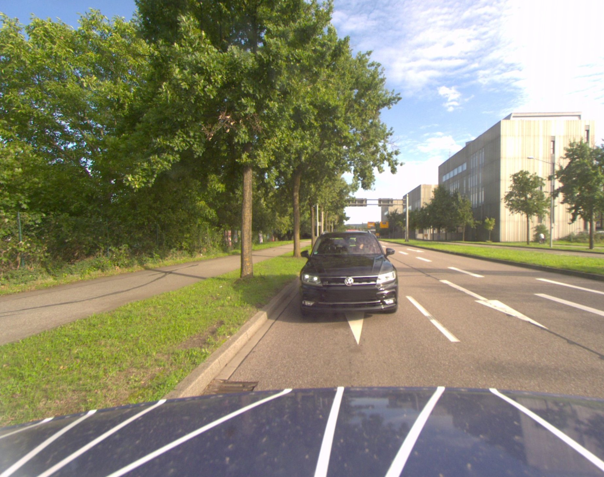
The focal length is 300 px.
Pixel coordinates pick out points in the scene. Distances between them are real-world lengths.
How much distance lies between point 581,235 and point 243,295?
66.0 metres

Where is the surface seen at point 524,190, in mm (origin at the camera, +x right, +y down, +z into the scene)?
(27149, -5895, 32630)

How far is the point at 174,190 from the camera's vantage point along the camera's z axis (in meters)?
13.6

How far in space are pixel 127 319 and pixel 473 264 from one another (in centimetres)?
1431

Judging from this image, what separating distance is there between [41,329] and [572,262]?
1661cm

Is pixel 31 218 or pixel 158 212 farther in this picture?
pixel 158 212

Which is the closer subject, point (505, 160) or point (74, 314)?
point (74, 314)

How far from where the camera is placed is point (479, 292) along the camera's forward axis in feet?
24.8

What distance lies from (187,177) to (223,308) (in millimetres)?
6769

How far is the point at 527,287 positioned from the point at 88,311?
435 inches

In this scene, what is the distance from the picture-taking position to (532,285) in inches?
315

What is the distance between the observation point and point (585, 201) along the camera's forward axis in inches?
973

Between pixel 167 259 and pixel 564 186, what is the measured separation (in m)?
34.6

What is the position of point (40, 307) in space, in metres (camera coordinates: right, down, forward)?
(-5.37, 1.45, 7.04)

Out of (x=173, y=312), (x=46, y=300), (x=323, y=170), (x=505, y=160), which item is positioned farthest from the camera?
(x=505, y=160)

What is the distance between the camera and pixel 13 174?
1019 cm

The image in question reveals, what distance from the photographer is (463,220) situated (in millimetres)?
52874

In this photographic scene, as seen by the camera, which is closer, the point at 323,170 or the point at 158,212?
the point at 158,212

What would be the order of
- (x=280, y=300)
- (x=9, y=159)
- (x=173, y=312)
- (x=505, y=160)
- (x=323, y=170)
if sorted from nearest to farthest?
(x=173, y=312)
(x=280, y=300)
(x=9, y=159)
(x=323, y=170)
(x=505, y=160)

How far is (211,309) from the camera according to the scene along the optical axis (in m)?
6.74

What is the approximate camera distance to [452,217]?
58176 mm

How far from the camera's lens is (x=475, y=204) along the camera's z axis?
6332 centimetres

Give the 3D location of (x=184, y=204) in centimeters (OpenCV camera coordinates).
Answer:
(-556, -164, 1539)
